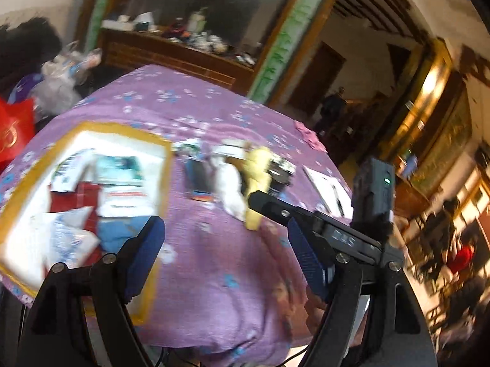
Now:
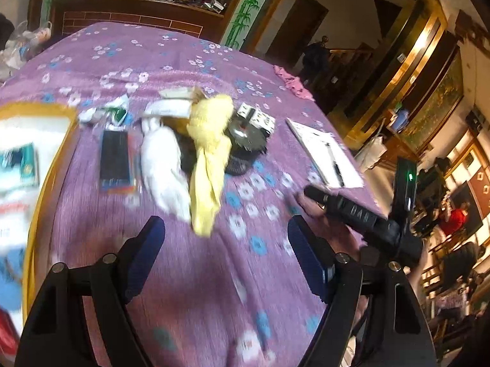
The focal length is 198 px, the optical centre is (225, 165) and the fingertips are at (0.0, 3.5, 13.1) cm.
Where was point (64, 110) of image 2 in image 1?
[162, 140]
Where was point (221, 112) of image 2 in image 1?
[265, 158]
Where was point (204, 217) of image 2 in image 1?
[253, 220]
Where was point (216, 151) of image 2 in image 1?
[262, 182]
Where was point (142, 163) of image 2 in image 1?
[216, 183]
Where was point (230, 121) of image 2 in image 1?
[270, 164]
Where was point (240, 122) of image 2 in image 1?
[275, 166]
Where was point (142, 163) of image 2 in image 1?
[216, 184]
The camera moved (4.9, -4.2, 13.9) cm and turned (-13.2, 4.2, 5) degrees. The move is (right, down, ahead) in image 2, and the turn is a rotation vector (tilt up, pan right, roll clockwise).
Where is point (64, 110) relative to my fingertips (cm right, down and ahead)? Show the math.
Same point in image 1: (162, 140)
Lens distortion: too large to triangulate
Estimated depth ≈ 16.9 cm
Right of the camera ≈ -19.1 cm
Down from the camera ≈ -6.6 cm
Offset = (right, down, depth) - fingertips = (-19.1, -6.6, 16.9) - (0.0, 3.5, 13.1) = (-19.1, -10.1, 3.8) cm
Would closing now pinch that exact spot? no
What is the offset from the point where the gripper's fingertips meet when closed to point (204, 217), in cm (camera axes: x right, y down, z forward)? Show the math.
Same point in image 1: (253, 220)
Lens distortion: small
Without the rotation = (253, 220) rotated by (13.2, -4.2, -5) degrees = (240, 171)
Shift in y = 171 - 217 = -46 px
Pixels from centre = 171 - 165 = 6 px
Depth = (focal length × move down - pixels from centre × move ahead) / shift = (198 × (-4.2) - 6 × 13.9) / (-46) = (-831.6 - 83.4) / (-46) = -915 / (-46) = 19.9 cm
Right of the camera = (x - centre x) × depth / focal length = (204 - 225) × 19.9 / 198 = -2.1 cm
Down from the camera = (y - centre y) × depth / focal length = (217 - 165) × 19.9 / 198 = 5.2 cm
Offset = (right, down, depth) - fingertips = (-2.1, 5.2, 19.9) - (0.0, 3.5, 13.1) = (-2.1, 1.7, 6.8) cm
Would closing now pinch that exact spot? no
